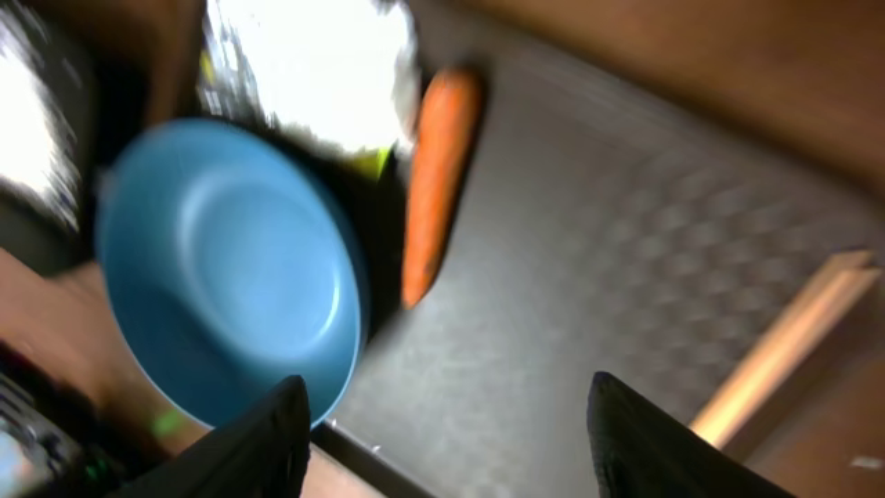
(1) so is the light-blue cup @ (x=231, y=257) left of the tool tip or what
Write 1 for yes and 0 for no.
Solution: 1
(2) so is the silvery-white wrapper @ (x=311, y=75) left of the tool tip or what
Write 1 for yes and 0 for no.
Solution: 1
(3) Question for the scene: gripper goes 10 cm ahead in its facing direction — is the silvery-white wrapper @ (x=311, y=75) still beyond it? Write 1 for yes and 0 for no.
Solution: 1
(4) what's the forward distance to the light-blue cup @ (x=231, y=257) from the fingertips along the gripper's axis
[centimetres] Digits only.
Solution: 21.8
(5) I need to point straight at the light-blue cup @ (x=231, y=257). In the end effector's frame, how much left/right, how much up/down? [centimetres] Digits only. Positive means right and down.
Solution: -15.1, 7.0
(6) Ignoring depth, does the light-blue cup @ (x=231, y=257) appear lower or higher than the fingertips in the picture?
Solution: higher
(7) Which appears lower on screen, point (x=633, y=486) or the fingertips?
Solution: point (x=633, y=486)
